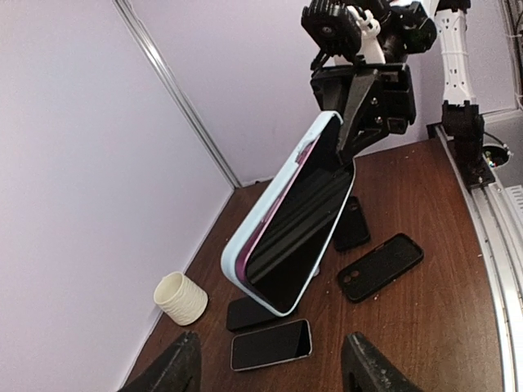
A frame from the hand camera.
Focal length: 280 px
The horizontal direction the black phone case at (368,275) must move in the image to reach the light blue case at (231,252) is left.
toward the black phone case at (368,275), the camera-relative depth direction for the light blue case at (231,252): farther
